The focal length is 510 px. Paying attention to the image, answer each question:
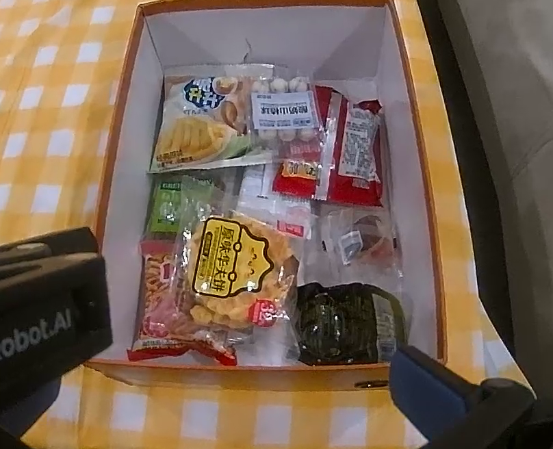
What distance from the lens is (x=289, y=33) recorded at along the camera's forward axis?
16.47 inches

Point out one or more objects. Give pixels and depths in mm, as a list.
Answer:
- dark green pack [348, 325]: 349 mm
- orange-rimmed white box [126, 123]: 367 mm
- yellow chip bag [201, 123]: 411 mm
- yellow label [239, 284]: 341 mm

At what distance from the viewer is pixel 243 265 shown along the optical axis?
1.135 ft

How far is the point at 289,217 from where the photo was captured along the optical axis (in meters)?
0.385

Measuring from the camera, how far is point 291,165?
1.339 ft

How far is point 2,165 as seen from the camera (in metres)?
0.457

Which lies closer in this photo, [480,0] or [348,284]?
[348,284]

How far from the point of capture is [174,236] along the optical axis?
1.261 ft

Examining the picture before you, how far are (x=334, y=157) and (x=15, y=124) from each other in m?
0.329

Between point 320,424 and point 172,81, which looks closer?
point 320,424

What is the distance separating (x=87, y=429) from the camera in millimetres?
354

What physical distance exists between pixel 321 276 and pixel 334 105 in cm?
15.2

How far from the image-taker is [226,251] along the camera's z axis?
1.141 feet

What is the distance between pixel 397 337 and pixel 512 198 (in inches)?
14.50

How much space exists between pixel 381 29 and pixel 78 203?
0.307m

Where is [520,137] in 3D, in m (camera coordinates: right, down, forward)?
(0.313, -0.109, 0.594)

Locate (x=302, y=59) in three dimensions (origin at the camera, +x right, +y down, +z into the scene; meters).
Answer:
(0.025, -0.149, 0.448)
